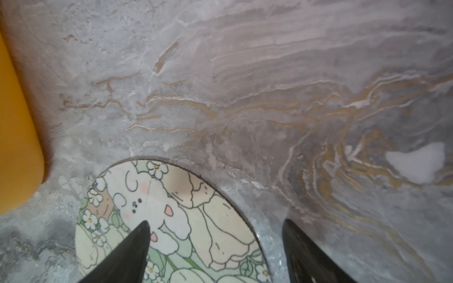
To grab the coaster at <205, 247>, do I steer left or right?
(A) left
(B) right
A
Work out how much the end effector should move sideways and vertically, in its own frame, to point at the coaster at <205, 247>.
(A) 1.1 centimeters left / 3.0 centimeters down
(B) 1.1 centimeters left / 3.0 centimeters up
A
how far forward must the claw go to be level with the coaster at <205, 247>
0.8 centimeters.
